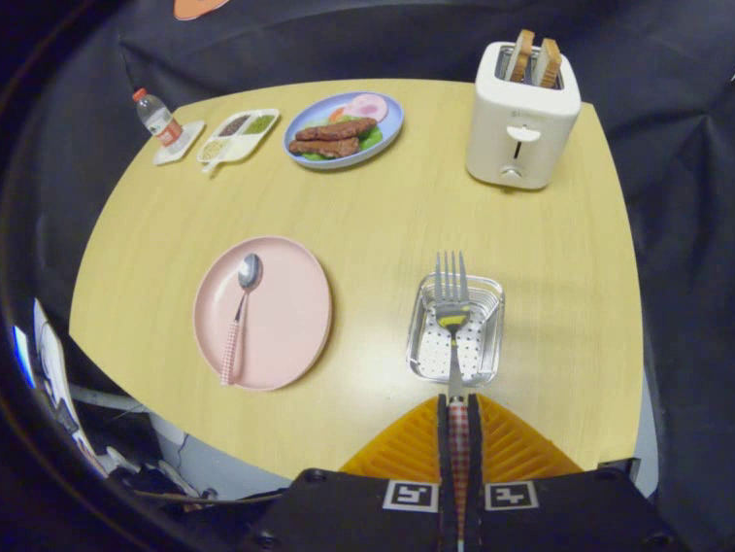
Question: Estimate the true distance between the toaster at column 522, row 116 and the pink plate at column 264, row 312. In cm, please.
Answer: 39.3 cm

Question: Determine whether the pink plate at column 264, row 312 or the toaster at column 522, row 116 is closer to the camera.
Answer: the toaster

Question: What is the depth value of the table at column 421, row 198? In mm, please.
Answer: 409 mm

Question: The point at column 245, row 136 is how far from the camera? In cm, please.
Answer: 51.7 cm

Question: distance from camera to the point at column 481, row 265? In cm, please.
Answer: 35.1 cm

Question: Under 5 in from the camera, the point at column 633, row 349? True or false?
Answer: false

